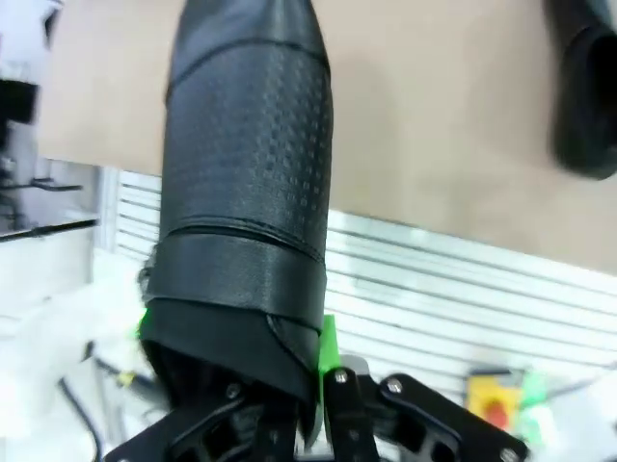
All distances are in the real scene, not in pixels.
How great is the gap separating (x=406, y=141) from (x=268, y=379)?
288mm

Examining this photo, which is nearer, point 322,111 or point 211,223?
point 211,223

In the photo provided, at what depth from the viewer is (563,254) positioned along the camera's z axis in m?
0.294

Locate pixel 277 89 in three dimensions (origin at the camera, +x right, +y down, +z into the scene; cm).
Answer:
(-1.1, -5.1, 11.4)

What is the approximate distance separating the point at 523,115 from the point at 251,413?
34.4cm

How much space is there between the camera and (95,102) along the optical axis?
0.433 m

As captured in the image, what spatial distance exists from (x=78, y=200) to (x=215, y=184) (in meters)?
1.993

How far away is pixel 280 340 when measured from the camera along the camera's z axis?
0.099m

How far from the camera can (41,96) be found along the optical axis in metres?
0.473

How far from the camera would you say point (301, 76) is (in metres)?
0.119

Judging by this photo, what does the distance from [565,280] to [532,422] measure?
22.6 centimetres

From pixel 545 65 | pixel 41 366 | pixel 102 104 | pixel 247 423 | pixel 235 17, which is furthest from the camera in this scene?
pixel 102 104

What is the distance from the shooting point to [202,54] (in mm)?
118

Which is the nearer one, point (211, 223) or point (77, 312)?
point (211, 223)

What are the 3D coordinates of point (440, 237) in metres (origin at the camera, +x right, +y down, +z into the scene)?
(0.180, -0.001, 0.457)

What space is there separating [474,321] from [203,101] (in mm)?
476

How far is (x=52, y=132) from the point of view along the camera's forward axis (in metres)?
0.473

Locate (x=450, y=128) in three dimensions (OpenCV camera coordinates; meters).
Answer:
(0.138, -0.107, 0.311)

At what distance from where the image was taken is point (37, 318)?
0.398 metres

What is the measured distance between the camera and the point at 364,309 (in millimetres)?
508

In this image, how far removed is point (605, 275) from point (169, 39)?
2.295 ft

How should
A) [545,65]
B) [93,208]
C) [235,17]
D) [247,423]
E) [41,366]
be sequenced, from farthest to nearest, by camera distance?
[93,208] > [41,366] > [545,65] > [235,17] > [247,423]

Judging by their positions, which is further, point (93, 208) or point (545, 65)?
point (93, 208)
